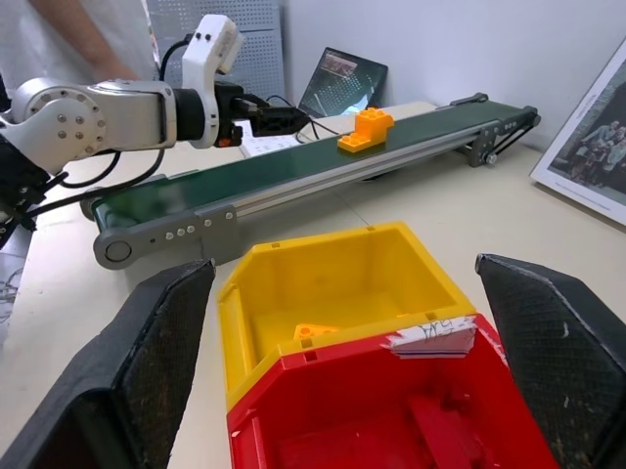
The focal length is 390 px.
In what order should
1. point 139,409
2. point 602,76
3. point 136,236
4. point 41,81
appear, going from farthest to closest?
point 602,76 → point 136,236 → point 41,81 → point 139,409

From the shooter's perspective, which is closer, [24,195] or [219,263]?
[24,195]

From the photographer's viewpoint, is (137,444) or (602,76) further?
(602,76)

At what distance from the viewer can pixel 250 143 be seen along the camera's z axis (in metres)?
0.661

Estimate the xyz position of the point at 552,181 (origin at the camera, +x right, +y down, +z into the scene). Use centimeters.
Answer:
(36.3, -8.0, 56.9)

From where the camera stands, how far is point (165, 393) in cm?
7.1

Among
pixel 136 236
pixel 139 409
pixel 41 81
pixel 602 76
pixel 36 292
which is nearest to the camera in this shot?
pixel 139 409

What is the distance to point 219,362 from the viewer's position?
0.330 metres

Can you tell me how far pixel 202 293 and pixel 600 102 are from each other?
0.646 m

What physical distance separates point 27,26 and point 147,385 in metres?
1.063

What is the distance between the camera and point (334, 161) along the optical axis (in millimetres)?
486

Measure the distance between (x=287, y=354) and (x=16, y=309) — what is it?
1.053ft

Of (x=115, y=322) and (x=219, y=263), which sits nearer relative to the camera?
(x=115, y=322)

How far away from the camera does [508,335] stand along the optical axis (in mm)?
88

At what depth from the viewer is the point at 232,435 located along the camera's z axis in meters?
0.221

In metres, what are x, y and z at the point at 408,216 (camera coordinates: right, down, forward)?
(0.135, -0.025, 0.522)

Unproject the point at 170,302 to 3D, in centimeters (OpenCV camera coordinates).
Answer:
(-2.7, 1.3, 7.5)

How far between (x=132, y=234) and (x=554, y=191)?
0.595 meters

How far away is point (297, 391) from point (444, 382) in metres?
0.108

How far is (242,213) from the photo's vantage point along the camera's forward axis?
41.6 centimetres

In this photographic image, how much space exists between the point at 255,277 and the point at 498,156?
1.774 ft

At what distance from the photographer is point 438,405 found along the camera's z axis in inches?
10.39

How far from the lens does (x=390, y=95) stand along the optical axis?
110.5cm
